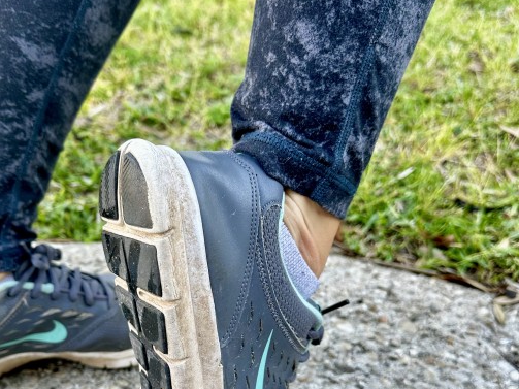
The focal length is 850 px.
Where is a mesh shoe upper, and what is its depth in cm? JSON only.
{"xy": [251, 311], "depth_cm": 50.7}
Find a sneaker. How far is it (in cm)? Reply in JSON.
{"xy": [205, 326], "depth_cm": 48.5}
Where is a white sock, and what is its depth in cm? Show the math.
Position in the image: (296, 264)
Endpoints: (281, 223), (310, 296)
Apparent size = sqrt((310 - 281)**2 + (296 - 223)**2) = 79 px
Real size ~ 4.9 cm
Distance from the camera = focal length * real size / apparent size = 850 * 4.9 / 79 = 52.7 cm
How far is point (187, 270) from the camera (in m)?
0.465
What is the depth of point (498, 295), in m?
0.809
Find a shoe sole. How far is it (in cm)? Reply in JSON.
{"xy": [171, 338], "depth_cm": 47.0}
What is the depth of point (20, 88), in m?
0.574
